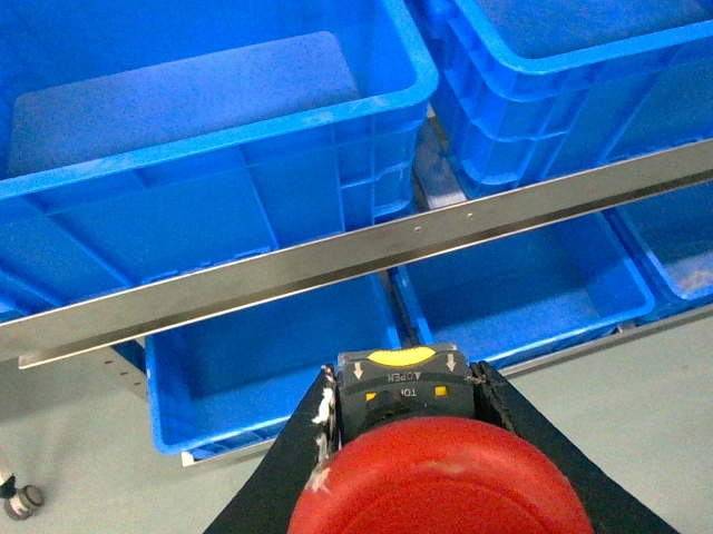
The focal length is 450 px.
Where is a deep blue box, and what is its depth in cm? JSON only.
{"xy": [481, 312], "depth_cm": 93.8}
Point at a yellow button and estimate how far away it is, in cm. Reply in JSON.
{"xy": [409, 356], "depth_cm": 9.1}
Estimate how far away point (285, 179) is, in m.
0.334
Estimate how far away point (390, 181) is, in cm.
38.2
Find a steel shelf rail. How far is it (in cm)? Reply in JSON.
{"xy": [62, 333], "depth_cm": 41.9}
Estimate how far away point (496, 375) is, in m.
0.082
